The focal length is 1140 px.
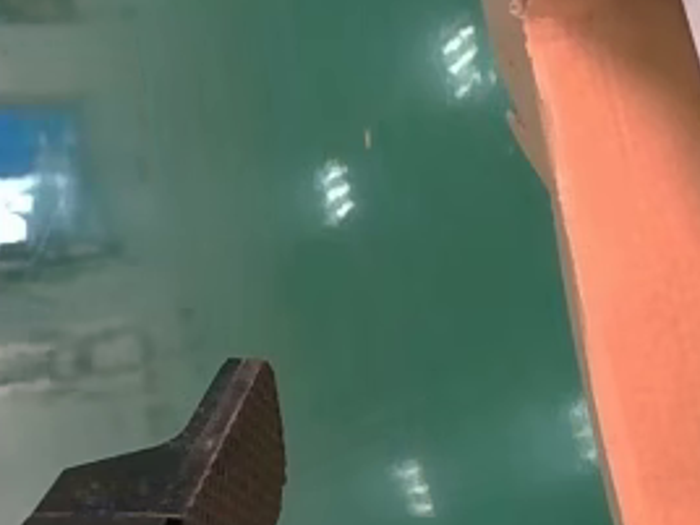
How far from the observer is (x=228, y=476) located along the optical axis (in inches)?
5.52

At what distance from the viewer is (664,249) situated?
26.8 cm

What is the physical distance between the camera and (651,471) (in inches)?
10.02

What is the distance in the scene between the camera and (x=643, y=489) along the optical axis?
9.95 inches

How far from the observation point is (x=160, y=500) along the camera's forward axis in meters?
0.128

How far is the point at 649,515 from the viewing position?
0.252 meters

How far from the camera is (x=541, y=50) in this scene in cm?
26.6
